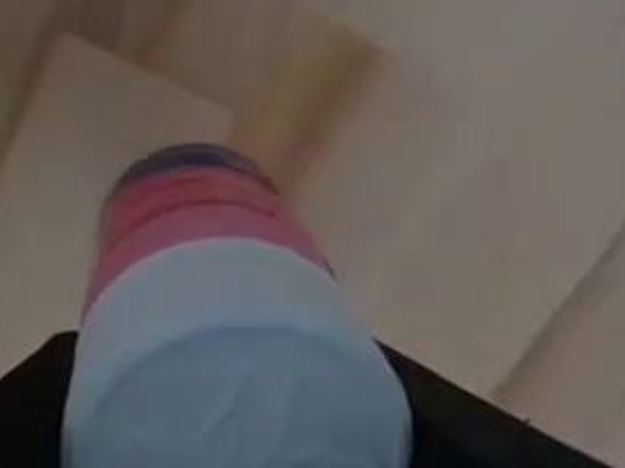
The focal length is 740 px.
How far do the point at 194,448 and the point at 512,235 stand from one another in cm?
12.1

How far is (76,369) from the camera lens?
79 mm

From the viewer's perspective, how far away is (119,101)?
154mm

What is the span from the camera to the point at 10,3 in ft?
0.47

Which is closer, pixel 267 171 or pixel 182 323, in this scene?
pixel 182 323

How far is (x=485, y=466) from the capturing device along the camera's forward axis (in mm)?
72

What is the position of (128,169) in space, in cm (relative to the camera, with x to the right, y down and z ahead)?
(-4.1, -1.5, 16.0)

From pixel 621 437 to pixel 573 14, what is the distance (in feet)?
0.37

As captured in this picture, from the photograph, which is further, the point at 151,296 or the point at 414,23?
the point at 414,23

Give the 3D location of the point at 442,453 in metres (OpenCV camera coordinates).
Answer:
(0.013, 0.022, 0.078)

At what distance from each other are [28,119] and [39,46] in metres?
0.02

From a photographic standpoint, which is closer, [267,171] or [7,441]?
[7,441]

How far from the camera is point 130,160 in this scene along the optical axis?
0.524ft

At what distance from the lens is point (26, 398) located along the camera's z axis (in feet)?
0.25

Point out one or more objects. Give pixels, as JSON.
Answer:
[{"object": "pink band", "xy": [201, 219]}]

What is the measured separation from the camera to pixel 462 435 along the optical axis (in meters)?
0.08

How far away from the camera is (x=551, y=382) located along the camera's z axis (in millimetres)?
201

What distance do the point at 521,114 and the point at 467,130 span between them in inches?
0.46
